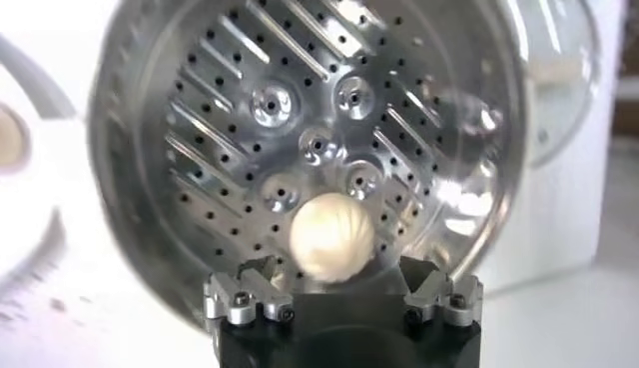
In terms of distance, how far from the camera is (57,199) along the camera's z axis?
365 millimetres

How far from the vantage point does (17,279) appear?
37.3cm

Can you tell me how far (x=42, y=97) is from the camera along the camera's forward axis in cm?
35.6

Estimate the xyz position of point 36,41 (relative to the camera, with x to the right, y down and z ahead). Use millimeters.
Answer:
(-305, -153, 345)

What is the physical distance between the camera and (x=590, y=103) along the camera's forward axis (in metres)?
0.56

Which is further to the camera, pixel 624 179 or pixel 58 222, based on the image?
pixel 624 179

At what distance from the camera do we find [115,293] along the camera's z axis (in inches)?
16.37

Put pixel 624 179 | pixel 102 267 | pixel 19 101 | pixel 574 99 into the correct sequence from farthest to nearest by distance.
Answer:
pixel 624 179
pixel 574 99
pixel 102 267
pixel 19 101

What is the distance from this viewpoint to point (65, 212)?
14.66 inches

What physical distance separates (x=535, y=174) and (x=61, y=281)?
71.8 cm

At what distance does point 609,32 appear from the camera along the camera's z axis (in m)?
0.54

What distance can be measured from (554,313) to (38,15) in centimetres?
73.0

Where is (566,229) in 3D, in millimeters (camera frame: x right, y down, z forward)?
(454, 82, 604)

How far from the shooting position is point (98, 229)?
0.40 meters

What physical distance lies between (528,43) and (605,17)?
0.498ft

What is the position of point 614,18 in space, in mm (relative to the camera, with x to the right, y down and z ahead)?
(478, -273, 534)

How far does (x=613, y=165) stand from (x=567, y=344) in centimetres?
70.3

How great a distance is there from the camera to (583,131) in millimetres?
568

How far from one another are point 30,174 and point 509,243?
0.70 meters

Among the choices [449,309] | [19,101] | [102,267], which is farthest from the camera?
[102,267]

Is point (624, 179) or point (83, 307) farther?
point (624, 179)

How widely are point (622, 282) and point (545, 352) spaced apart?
198 mm

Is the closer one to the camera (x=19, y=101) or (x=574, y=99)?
(x=19, y=101)
